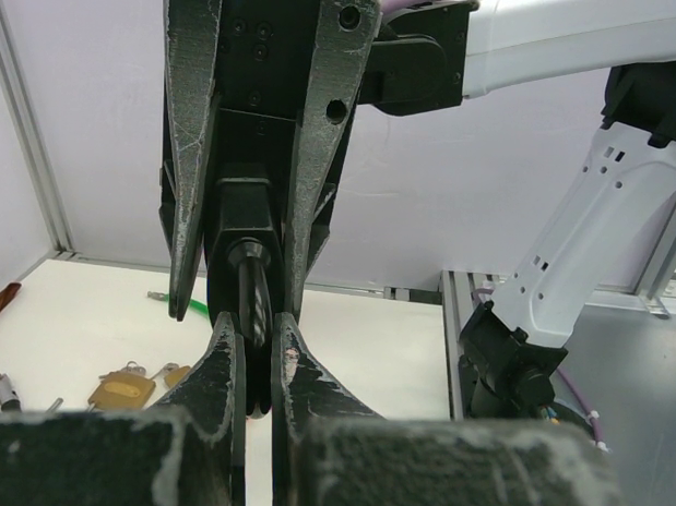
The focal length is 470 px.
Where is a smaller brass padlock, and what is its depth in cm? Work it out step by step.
Position in the image: (125, 389)
Endpoints: (99, 386), (156, 384)
Size in the image = √((156 − 99)² + (386 − 384)²) = 57 px
Actual size ≈ 7.0 cm
Depth = focal length × actual size / size in the image = 470 × 7.0 / 57 = 57.7 cm
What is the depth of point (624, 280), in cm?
71.7
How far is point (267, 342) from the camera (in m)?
0.117
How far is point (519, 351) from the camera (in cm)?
43.3
